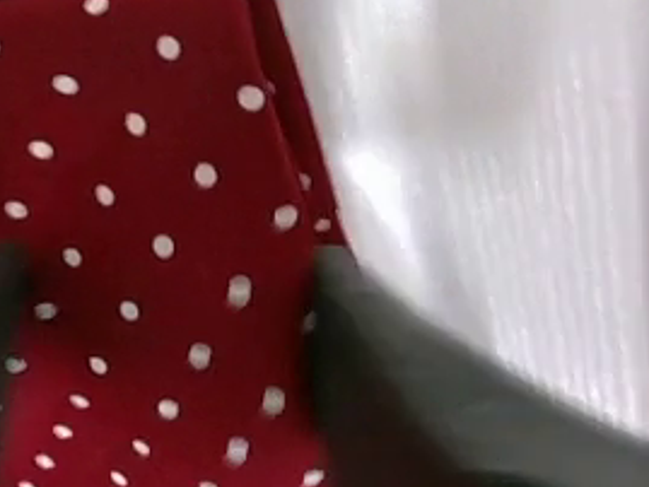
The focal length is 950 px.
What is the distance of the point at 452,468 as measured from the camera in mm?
85

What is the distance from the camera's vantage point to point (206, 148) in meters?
0.153

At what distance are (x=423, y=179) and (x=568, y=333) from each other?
0.130 ft

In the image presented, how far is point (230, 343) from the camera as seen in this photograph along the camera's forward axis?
16.8cm

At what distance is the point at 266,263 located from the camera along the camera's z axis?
0.530 feet

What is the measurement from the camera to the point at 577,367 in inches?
7.18

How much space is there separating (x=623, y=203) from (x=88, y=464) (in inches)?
4.11

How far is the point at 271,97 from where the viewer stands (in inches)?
5.95

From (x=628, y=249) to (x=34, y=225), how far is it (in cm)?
9.8

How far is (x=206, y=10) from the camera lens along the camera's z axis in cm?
14.5

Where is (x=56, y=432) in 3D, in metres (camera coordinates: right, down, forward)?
(-0.049, 0.035, 0.176)

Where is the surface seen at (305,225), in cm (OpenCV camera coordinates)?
(-0.4, -0.3, 16.1)

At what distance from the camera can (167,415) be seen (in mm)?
175

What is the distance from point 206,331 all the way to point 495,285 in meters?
0.050

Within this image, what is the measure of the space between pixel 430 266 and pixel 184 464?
0.189ft

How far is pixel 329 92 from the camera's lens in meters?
0.155

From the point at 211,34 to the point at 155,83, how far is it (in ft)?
0.038

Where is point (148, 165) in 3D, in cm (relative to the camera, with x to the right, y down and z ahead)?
(-2.8, -1.3, 15.4)
